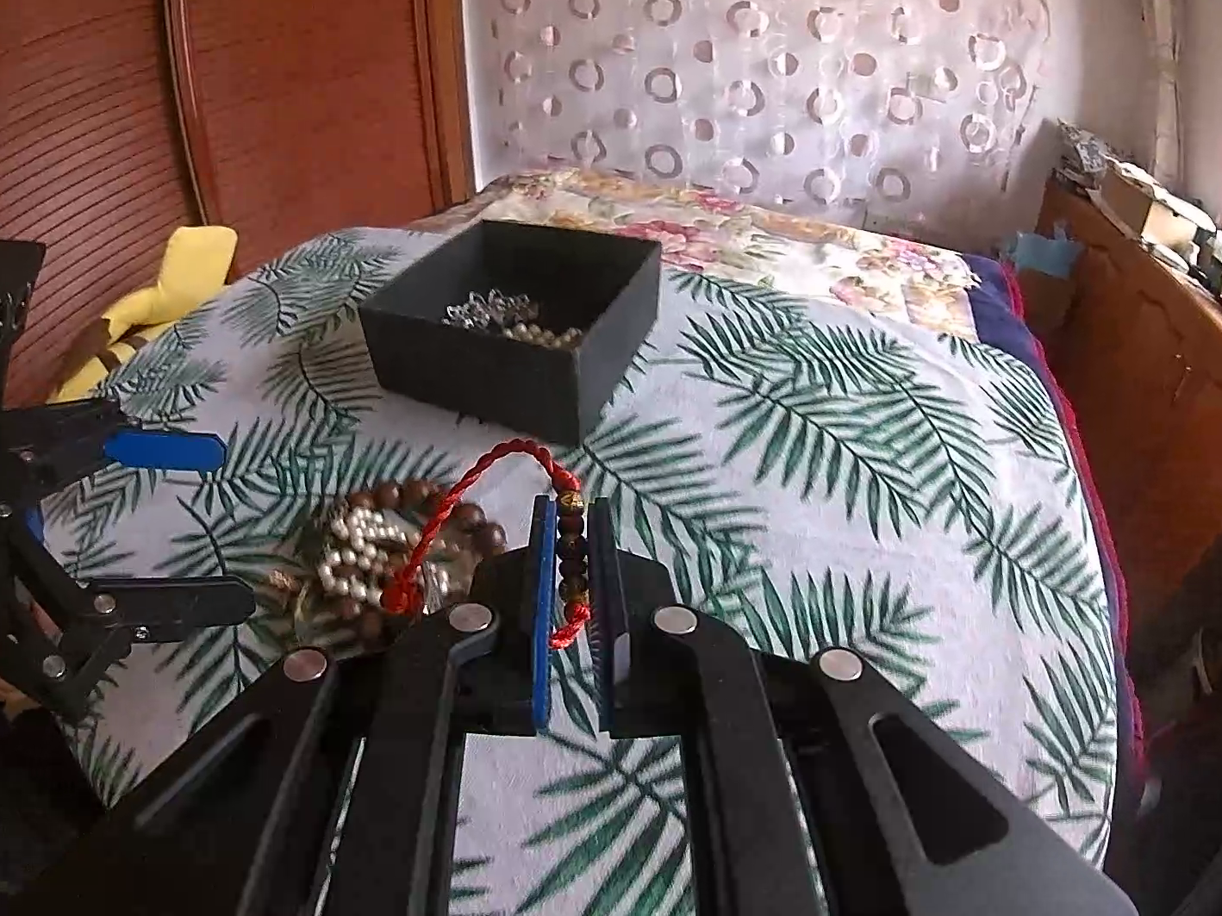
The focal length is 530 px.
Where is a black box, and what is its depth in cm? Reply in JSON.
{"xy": [595, 283], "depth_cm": 32.7}
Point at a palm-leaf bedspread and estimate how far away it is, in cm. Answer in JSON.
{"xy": [830, 473], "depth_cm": 22.9}
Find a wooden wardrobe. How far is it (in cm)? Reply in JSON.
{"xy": [251, 30], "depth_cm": 71.2}
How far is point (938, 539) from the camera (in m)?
0.19
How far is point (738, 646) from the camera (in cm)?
7.1
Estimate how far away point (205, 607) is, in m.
0.12
